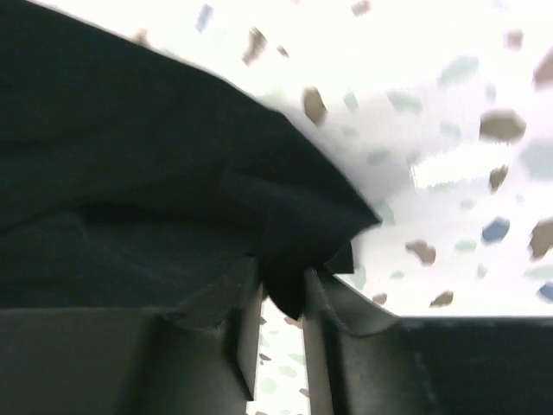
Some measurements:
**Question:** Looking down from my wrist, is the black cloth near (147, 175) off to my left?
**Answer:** yep

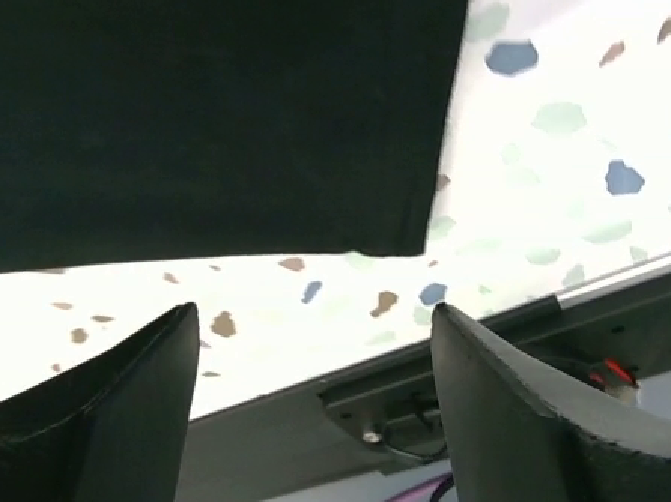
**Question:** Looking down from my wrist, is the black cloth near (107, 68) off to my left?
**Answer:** yep

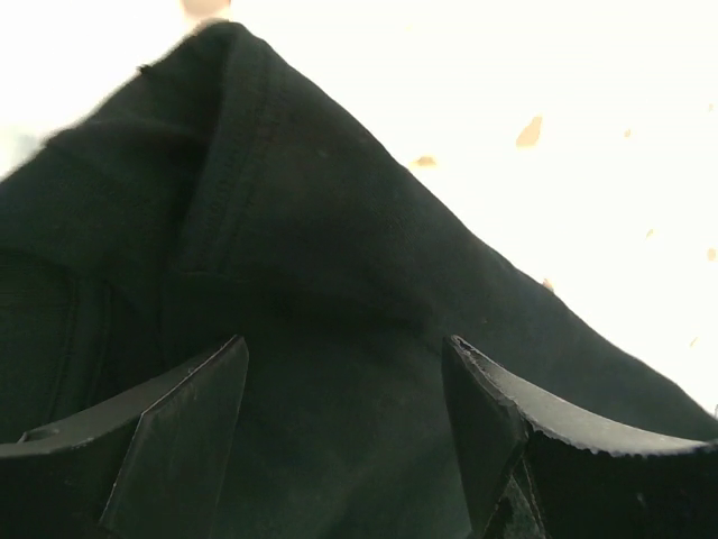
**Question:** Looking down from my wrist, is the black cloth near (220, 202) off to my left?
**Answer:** yep

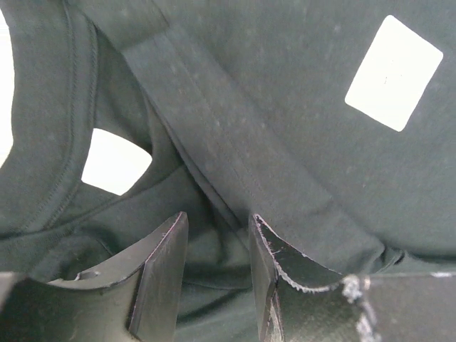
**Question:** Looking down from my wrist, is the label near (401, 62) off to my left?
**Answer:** nope

